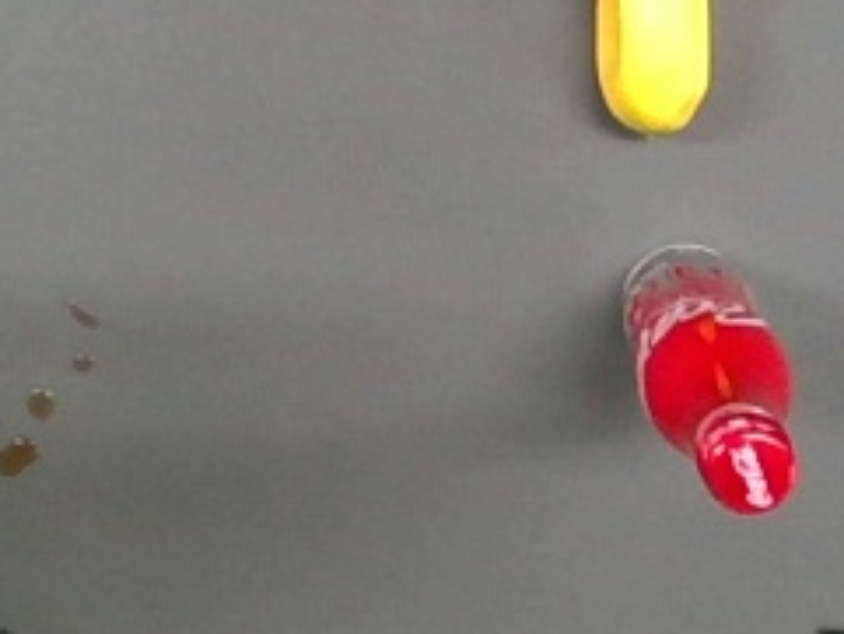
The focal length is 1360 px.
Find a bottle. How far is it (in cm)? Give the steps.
Pixel: (705, 352)
Edges: (651, 420), (776, 341)
Size in the image = √((776 - 651)² + (420 - 341)²) = 148 px
Actual size ≈ 5.0 cm
Depth = focal length · actual size / size in the image = 1360 · 5.0 / 148 = 45.9 cm
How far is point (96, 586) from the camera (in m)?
0.599
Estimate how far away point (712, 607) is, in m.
0.594
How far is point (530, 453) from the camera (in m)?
0.583
